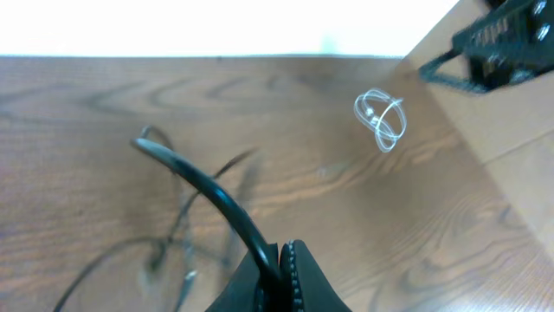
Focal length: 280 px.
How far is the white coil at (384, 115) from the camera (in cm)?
73.6
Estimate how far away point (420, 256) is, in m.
0.542
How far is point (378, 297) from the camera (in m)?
0.464
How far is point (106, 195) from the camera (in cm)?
38.0
